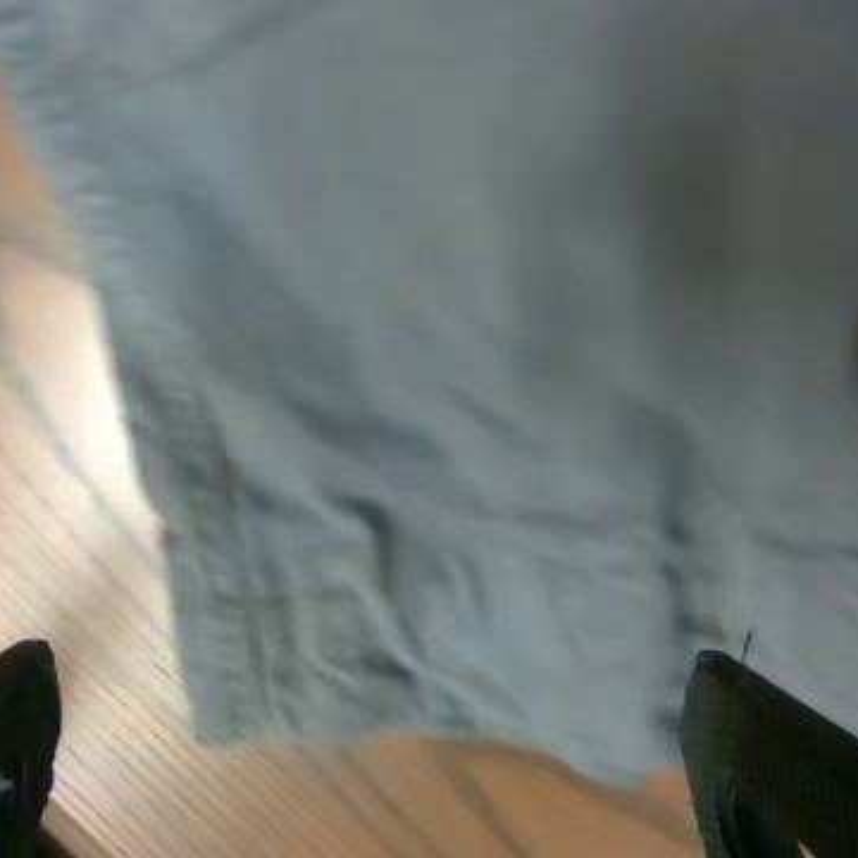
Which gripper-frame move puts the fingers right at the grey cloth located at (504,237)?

Right by 2.9 cm, up by 3.7 cm and forward by 10.4 cm

